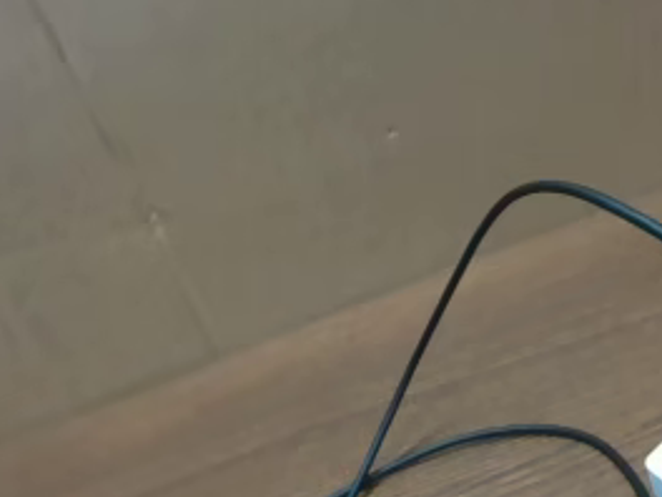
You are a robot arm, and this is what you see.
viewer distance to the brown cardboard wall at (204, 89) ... 59.2cm
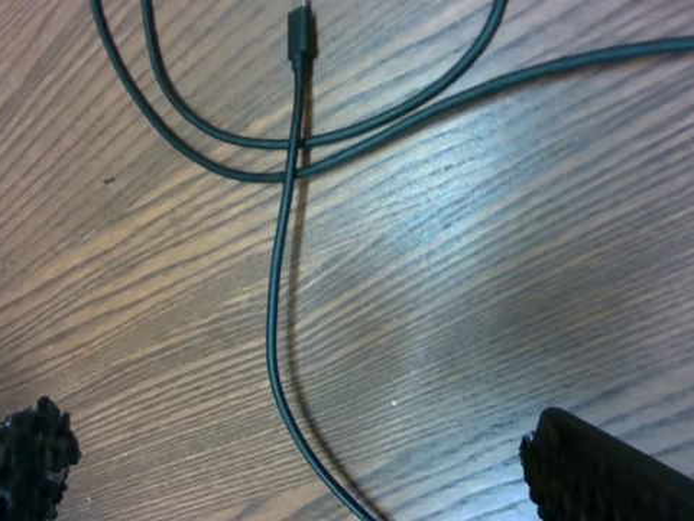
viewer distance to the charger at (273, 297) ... 21.2cm
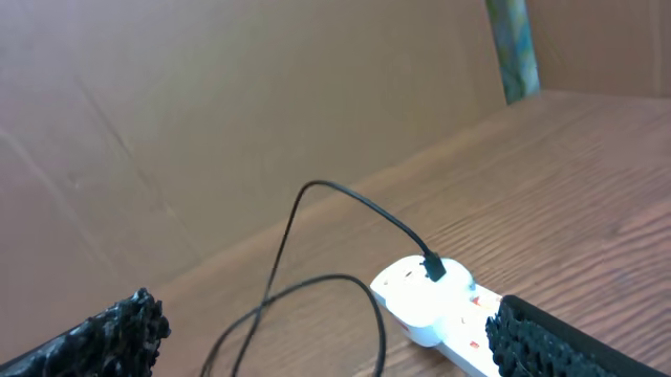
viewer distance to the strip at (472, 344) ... 24.6cm
